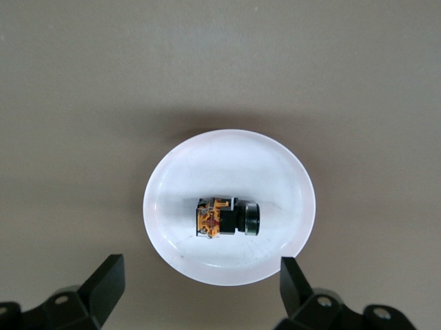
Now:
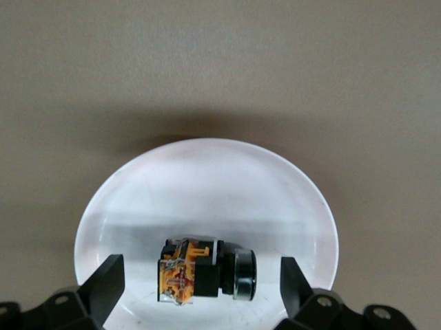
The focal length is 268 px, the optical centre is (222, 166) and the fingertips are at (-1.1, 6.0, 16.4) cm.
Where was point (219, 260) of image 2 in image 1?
[235, 207]
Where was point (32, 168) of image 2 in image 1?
[110, 153]
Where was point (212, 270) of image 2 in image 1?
[230, 214]
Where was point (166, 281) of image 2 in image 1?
[201, 222]
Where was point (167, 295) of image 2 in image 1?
[202, 232]
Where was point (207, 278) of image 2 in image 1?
[227, 220]
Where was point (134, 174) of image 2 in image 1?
[177, 155]
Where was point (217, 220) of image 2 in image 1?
[233, 184]
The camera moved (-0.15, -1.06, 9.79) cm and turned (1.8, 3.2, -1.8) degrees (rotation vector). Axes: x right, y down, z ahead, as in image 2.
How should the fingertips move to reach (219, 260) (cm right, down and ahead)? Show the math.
Match in image 1: (235, 207)
Lens distortion: small
Without the rotation = (235, 207) rotated by (-1.8, -3.2, 1.8) degrees = (219, 216)
Disparity in y = 216 - 260 = -44 px
Pixels from centre = 216 - 166 = 50 px
Depth = (focal length * move down - pixels from centre * move ahead) / disparity = (268 * (-1.06) - 50 * 9.79) / (-44) = (-284.08 - 489.5) / (-44) = -773.58 / (-44) = 17.6 cm
Right of the camera = (x - centre x) * depth / focal length = (219 - 222) * 17.6 / 268 = -0.2 cm
Down from the camera = (y - centre y) * depth / focal length = (260 - 166) * 17.6 / 268 = 6.2 cm
Offset = (right, down, depth) - fingertips = (-0.2, 6.2, 17.6) - (-1.1, 6.0, 16.4) = (0.9, 0.2, 1.2) cm
Is that point where the fingertips would close? maybe
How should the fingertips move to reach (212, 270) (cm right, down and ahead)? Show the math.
Match in image 1: (230, 214)
Lens distortion: small
Without the rotation = (230, 214) rotated by (-1.8, -3.2, 1.8) degrees = (213, 223)
Disparity in y = 223 - 270 = -47 px
Pixels from centre = 223 - 166 = 57 px
Depth = (focal length * move down - pixels from centre * move ahead) / disparity = (268 * (-1.06) - 57 * 9.79) / (-47) = (-284.08 - 558.03) / (-47) = -842.11 / (-47) = 17.9 cm
Right of the camera ~ -0.7 cm
Down from the camera ~ 7.1 cm
Offset = (right, down, depth) - fingertips = (-0.7, 7.1, 17.9) - (-1.1, 6.0, 16.4) = (0.4, 1.1, 1.5) cm
Is that point where the fingertips would close? maybe
